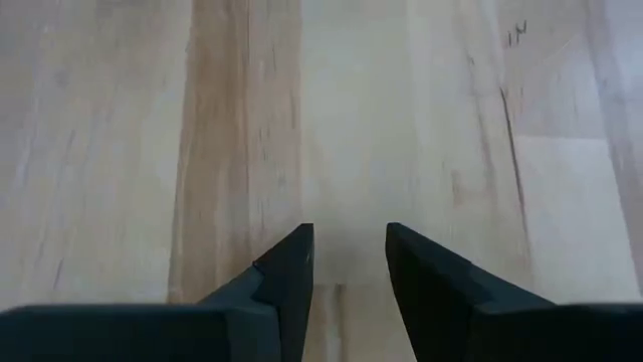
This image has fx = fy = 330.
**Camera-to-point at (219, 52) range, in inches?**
5.3 inches

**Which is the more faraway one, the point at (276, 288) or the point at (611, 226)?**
the point at (611, 226)

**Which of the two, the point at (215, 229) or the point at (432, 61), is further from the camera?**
the point at (432, 61)

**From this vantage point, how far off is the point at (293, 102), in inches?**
5.2 inches

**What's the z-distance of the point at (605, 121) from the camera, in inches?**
5.9 inches

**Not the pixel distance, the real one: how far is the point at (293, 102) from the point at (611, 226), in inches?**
5.7 inches

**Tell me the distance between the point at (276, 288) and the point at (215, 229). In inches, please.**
2.4 inches

